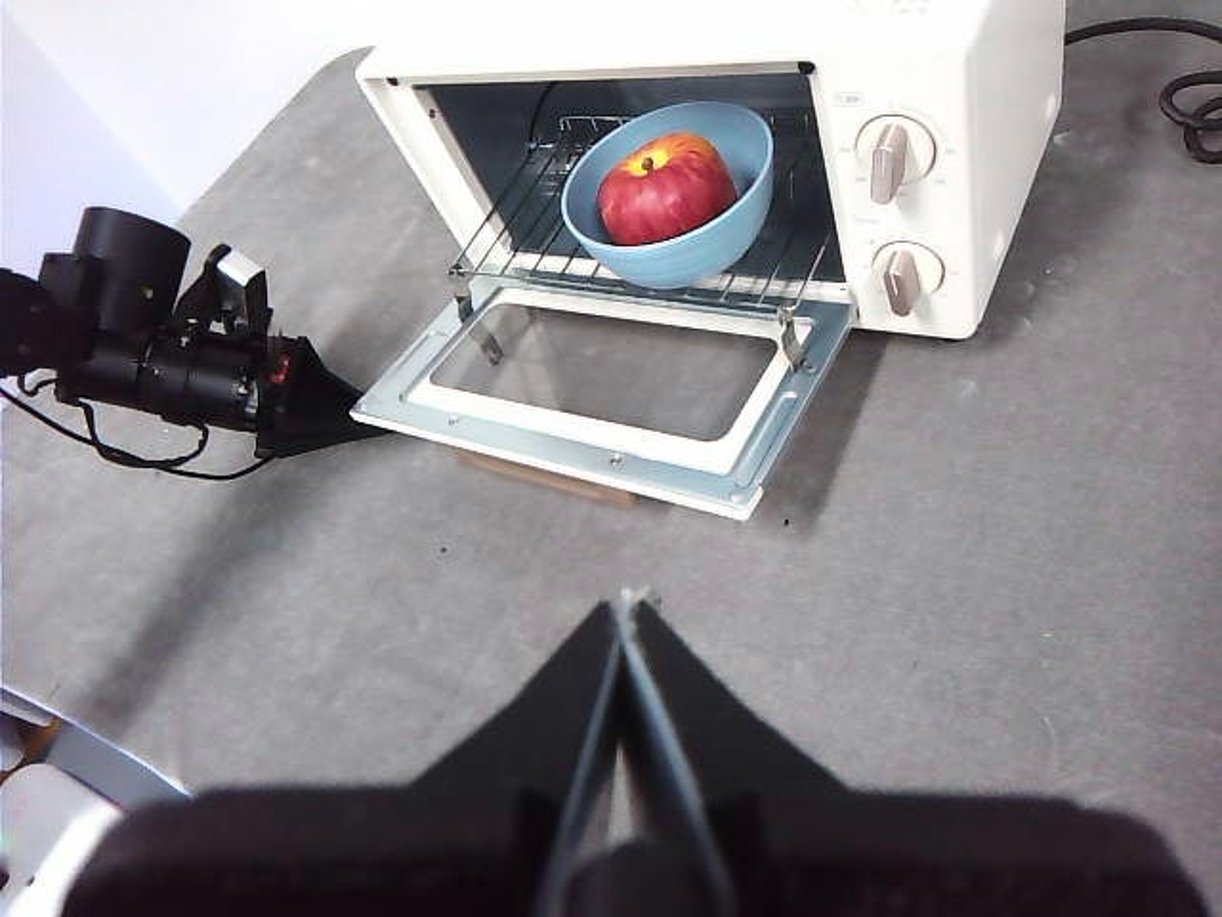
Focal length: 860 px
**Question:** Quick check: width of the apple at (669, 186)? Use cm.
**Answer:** About 7.2 cm, judging by the image.

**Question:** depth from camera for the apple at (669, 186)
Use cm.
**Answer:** The depth is 44.5 cm.

